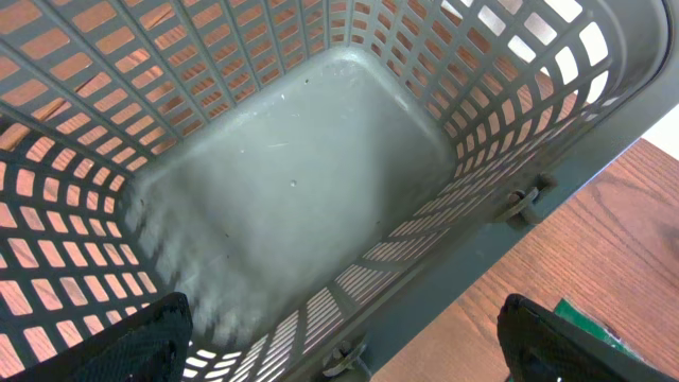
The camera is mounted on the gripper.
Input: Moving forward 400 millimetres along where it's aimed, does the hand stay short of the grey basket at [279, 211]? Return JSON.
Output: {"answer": false}
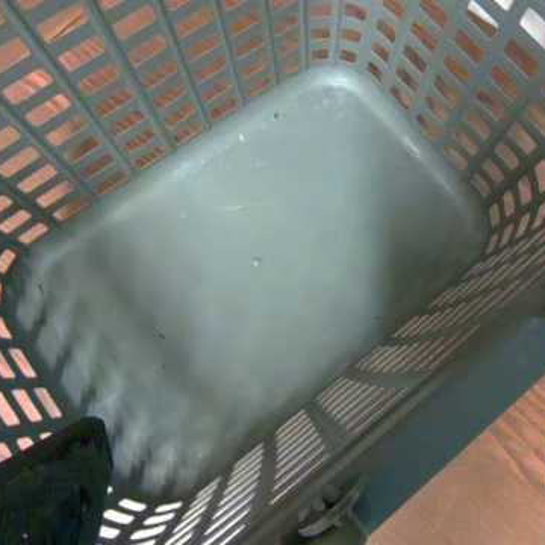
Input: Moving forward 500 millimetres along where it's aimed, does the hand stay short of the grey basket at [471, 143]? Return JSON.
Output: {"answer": false}
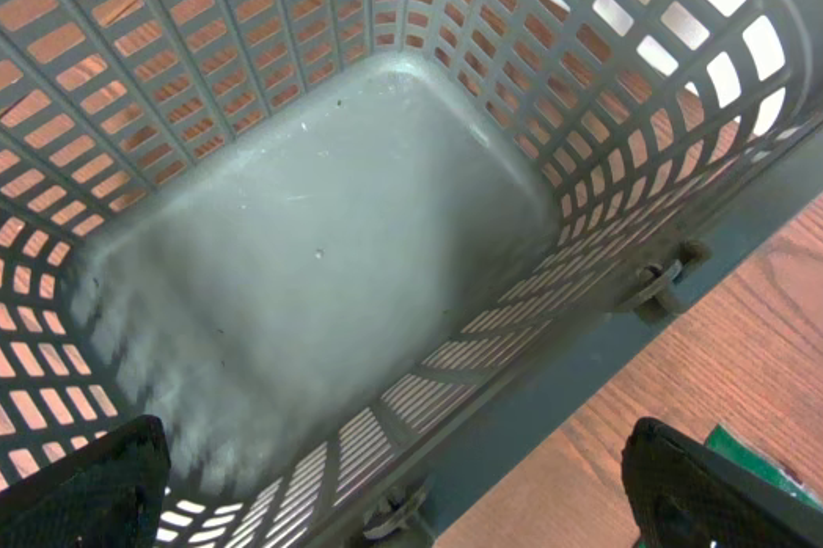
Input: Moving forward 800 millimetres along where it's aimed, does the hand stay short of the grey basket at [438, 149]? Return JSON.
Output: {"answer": false}
